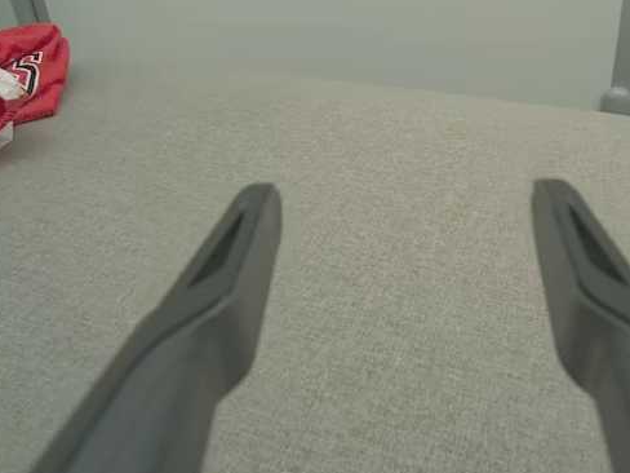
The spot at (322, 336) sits 28.9 cm from the camera.
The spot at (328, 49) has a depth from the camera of 93.0 cm.
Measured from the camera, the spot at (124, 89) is 55.5 cm away.
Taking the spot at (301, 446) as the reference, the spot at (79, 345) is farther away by 5.7 cm.
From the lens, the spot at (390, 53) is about 88.7 cm away.
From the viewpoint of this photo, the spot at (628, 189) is 35.2 cm away.
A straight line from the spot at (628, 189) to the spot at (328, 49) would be 65.1 cm long.
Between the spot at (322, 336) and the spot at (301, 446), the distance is 5.2 cm.
